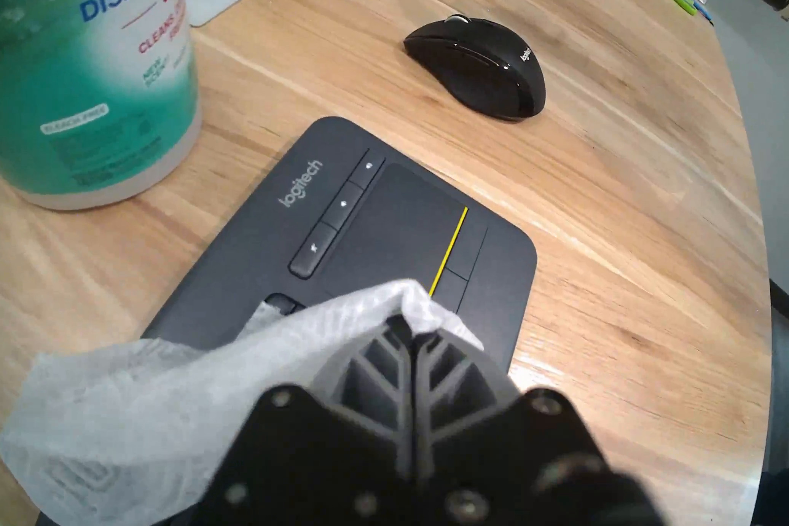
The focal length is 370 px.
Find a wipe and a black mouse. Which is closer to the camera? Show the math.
Wipe: pixel (117, 436), depth ≈ 10.4 cm
Black mouse: pixel (479, 59), depth ≈ 22.9 cm
Compare the depths: 10.4 < 22.9
Closer to the camera: wipe
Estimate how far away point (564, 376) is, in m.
0.186
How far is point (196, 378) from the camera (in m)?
0.116
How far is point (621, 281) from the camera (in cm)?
22.7
